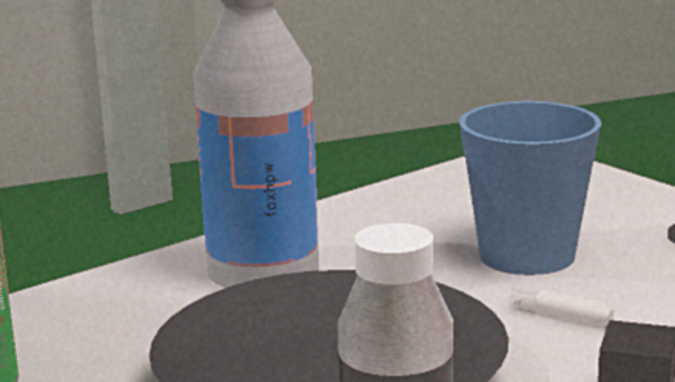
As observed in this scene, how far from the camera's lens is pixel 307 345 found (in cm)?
72.9

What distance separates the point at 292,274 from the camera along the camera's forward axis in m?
0.769

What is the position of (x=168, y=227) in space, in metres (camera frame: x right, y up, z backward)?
(-0.338, -0.073, -2.939)

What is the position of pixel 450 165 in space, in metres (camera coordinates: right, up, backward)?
(0.077, 0.017, -0.992)

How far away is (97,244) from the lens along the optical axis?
2.866 meters

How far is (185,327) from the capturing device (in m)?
0.721

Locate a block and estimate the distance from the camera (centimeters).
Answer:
(637, 370), 64.8 centimeters

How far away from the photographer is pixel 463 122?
812 mm

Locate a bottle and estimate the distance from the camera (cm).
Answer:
(255, 139), 77.3 cm

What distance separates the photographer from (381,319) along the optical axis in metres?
0.550

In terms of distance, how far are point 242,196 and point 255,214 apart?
0.48 inches

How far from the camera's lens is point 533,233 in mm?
799

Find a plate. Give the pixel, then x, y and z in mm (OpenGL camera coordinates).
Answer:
[293, 348], at (-22, -79, -726)

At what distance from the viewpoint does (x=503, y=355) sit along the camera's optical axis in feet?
2.207
